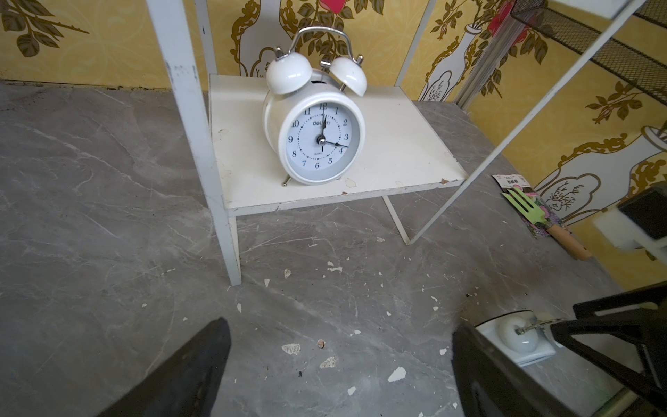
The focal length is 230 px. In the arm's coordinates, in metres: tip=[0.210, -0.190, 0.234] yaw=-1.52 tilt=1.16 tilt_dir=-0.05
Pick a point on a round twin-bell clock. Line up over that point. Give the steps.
Round twin-bell clock: pixel (313, 119)
Where the gripper would land: (287, 378)
Offset right in the picture ≈ -0.017 m, ignoring height (the point only appears right of the landing spot because of the viewpoint)
Offset up in the picture ≈ 0.140 m
Picture right, in the arm's axes = (cos(yaw), sin(yaw)) = (cos(-1.52), sin(-1.52)) = (0.051, -0.999)
Picture up, in the arm's axes = (-sin(yaw), cos(yaw)) = (0.999, 0.051)
Move = offset right × picture right + offset up × picture up = -0.017 × (0.051, -0.999) + 0.140 × (0.999, 0.051) = (0.139, 0.024) m
Goal = tip + move = (0.210, -0.190) + (0.139, 0.024) = (0.349, -0.166) m
Length of the move = √(0.139² + 0.024²) = 0.141 m
Already lined up (within 0.02 m)? 0.141 ≥ 0.02, so no
